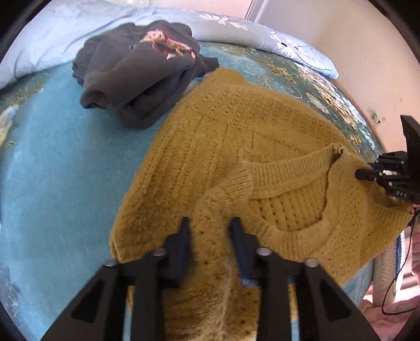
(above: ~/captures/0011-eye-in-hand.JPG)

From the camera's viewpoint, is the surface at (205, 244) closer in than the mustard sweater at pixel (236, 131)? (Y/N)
Y

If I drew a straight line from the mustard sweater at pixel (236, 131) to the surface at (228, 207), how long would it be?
9.3 centimetres

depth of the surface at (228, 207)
12.0 centimetres

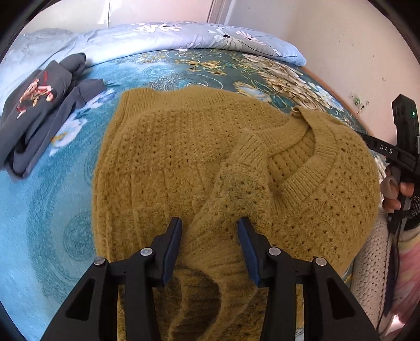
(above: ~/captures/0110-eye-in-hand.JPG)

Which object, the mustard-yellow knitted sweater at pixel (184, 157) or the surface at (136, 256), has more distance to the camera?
The mustard-yellow knitted sweater at pixel (184, 157)

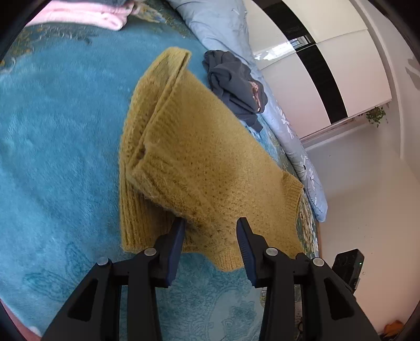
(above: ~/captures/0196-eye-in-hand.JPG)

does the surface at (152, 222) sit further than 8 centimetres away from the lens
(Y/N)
Y

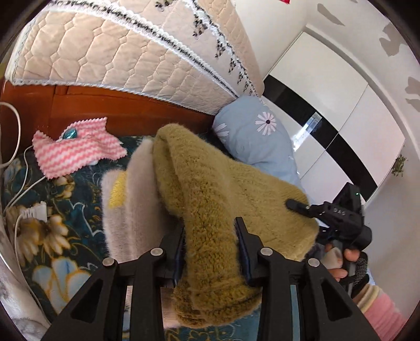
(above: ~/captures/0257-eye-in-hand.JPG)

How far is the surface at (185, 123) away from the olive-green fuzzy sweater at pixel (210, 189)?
59.8 centimetres

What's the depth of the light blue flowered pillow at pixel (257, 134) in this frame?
73.8 centimetres

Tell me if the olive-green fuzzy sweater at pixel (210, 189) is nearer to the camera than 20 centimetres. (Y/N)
Y

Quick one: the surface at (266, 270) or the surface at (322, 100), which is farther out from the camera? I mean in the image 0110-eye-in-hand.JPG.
The surface at (322, 100)

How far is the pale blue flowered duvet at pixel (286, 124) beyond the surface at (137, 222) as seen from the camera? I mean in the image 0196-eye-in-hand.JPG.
63.7 centimetres

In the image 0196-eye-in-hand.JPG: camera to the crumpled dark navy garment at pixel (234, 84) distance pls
25.2 centimetres

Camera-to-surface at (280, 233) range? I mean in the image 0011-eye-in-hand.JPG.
12.1 centimetres

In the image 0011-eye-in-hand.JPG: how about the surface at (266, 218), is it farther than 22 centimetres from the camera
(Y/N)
N

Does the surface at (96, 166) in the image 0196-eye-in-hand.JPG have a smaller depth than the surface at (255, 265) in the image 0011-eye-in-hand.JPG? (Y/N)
N

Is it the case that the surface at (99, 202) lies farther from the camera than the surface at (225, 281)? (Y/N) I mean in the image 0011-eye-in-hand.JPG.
Y

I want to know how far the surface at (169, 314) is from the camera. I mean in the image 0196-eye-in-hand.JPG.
9.4 centimetres

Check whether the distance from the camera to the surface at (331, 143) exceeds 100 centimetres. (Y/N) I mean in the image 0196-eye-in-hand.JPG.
Y

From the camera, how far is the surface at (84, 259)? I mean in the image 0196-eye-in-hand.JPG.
7.1 centimetres

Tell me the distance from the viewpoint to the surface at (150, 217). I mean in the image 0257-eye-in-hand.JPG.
11.8 centimetres

